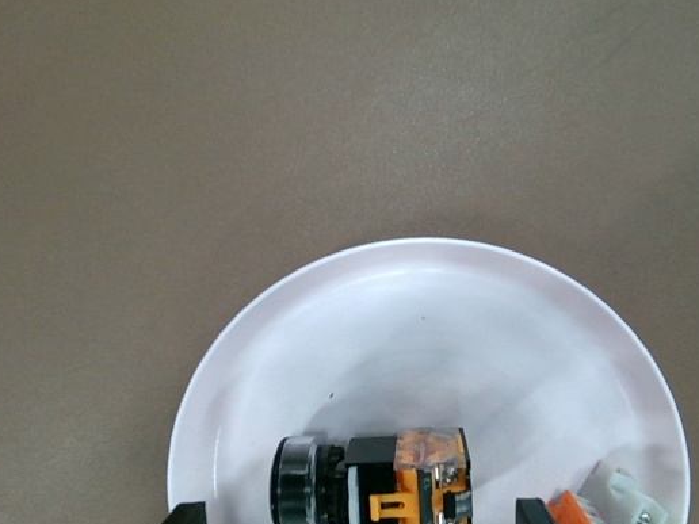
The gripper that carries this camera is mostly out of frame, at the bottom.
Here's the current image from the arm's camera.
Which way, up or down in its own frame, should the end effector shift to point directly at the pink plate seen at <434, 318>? Up.
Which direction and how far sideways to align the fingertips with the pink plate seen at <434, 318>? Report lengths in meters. Right: 0.025 m.
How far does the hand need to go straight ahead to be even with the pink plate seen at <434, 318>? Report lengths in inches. 1.4 in.
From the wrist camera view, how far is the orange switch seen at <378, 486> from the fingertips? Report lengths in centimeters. 0.9 cm.
